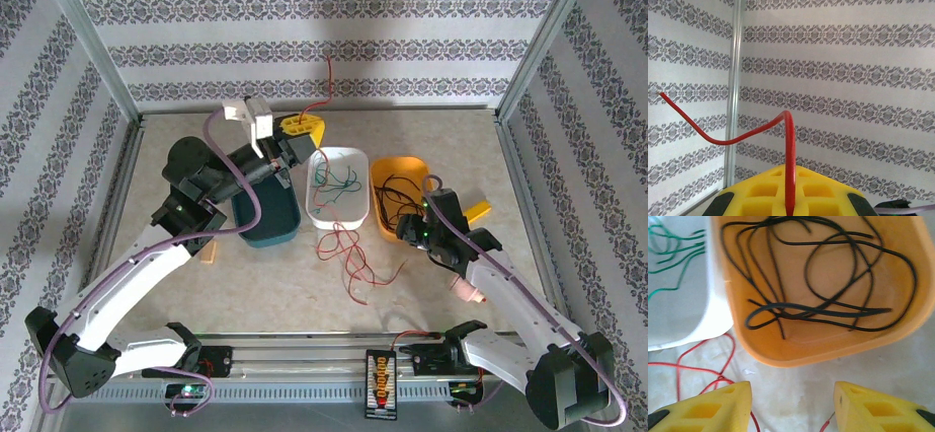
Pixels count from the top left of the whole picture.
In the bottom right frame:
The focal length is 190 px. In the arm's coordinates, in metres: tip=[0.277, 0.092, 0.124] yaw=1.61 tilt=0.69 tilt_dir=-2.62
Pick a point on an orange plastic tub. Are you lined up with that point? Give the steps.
Orange plastic tub: at (921, 294)
Going straight down, the gripper lands at: (830, 367)
Gap right in the picture ≈ 0.076 m
Gap up in the picture ≈ 0.057 m
Picture right, in the arm's axes = (cos(yaw), sin(yaw)) = (cos(1.61), sin(1.61)) = (-0.039, 0.999)
Picture up, in the arm's axes = (-sin(yaw), cos(yaw)) = (-0.999, -0.039)
Move = gap right * picture right + gap up * picture up = 0.076 * (-0.039, 0.999) + 0.057 * (-0.999, -0.039) = (-0.060, 0.074) m
New position = tip + move = (0.277, 0.092) + (-0.060, 0.074) = (0.217, 0.166) m
Distance to move = sqrt((-0.060)^2 + 0.074^2) = 0.095 m
Lined up (within 0.02 m)? 0.095 >= 0.02, so no
